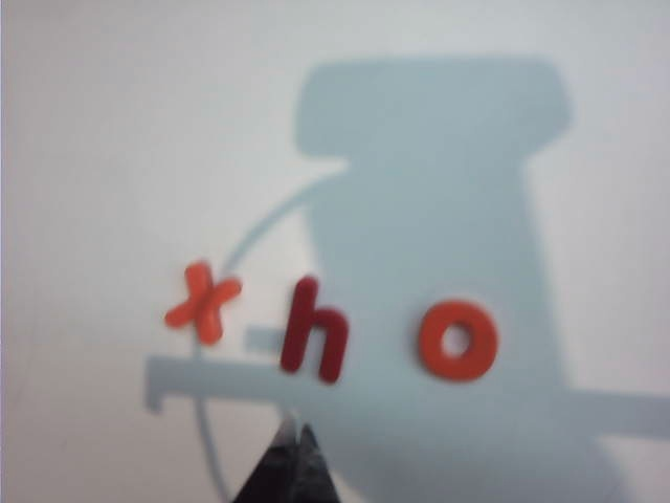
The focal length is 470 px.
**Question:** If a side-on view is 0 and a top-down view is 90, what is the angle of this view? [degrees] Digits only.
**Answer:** 79

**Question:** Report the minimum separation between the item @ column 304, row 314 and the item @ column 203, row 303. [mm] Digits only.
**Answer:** 19

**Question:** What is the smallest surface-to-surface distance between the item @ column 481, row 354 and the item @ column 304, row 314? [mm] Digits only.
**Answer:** 23

